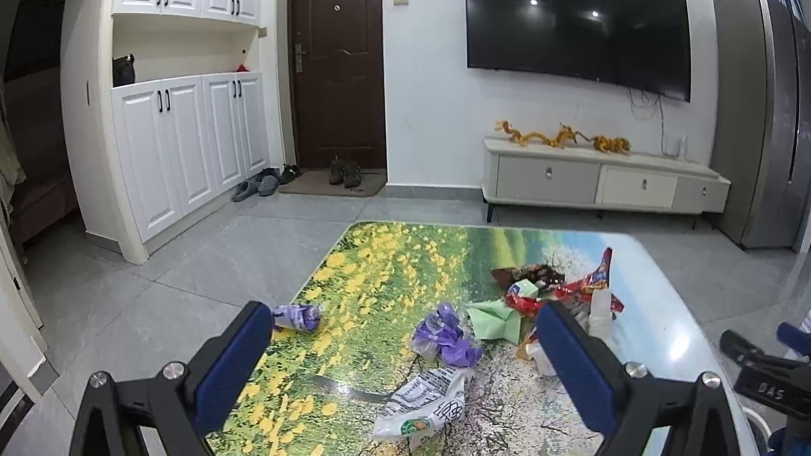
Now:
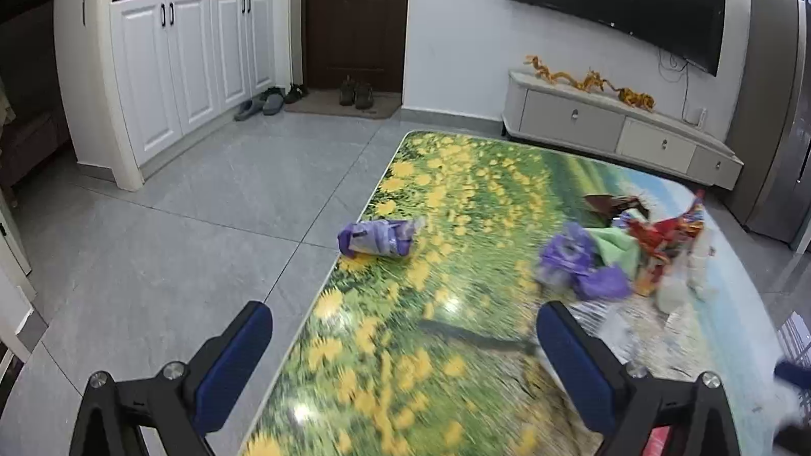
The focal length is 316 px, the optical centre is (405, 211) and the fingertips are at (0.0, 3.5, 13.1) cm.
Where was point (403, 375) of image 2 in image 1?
[293, 410]
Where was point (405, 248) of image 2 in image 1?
[313, 325]
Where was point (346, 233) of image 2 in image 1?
[272, 314]
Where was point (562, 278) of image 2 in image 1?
[432, 348]
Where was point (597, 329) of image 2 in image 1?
[444, 391]
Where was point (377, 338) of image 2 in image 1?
[282, 385]
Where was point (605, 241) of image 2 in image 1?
[486, 313]
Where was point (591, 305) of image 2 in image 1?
[443, 371]
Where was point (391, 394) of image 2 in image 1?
[283, 421]
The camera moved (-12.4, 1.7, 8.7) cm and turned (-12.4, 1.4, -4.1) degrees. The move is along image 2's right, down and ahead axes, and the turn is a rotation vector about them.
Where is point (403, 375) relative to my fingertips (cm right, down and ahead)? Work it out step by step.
Match in image 1: (293, 410)
Lens distortion: too large to triangulate
Depth ≈ 19.1 cm
Right of the camera ≈ -0.1 cm
Down from the camera ≈ 11.0 cm
From the fingertips = (right, down, depth) − fingertips = (-0.1, 11.0, 19.1) − (0.0, 3.5, 13.1) = (-0.1, 7.5, 6.0) cm
Between the fingers? no
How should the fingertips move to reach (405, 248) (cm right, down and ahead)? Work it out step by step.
Match in image 1: (313, 325)
Lens distortion: too large to triangulate
Depth ≈ 27.5 cm
Right of the camera = (x − centre x) × depth ÷ focal length = (405 − 405) × 27.5 ÷ 316 = 0.0 cm
Down from the camera = (y − centre y) × depth ÷ focal length = (248 − 211) × 27.5 ÷ 316 = 3.2 cm
From the fingertips = (right, down, depth) − fingertips = (0.0, 3.2, 27.5) − (0.0, 3.5, 13.1) = (0.0, -0.3, 14.4) cm
Between the fingers? no
